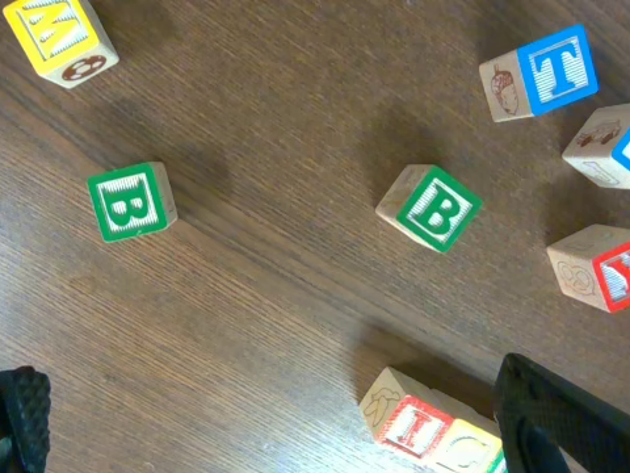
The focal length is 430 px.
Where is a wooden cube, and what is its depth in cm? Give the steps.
Location: (604, 260)
Edge pixels: (593, 226), (623, 307)
Span in pixels = √((623 − 593)² + (307 − 226)²) = 86 px
Physical span ≈ 4.3 cm
Distance from the camera = focal length × physical span ÷ span in pixels = 430 × 4.3 ÷ 86 = 21.5 cm
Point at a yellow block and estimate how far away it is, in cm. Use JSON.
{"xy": [55, 33], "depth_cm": 17.4}
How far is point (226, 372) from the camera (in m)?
0.234
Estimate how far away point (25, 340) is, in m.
0.228
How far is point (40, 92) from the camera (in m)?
0.207
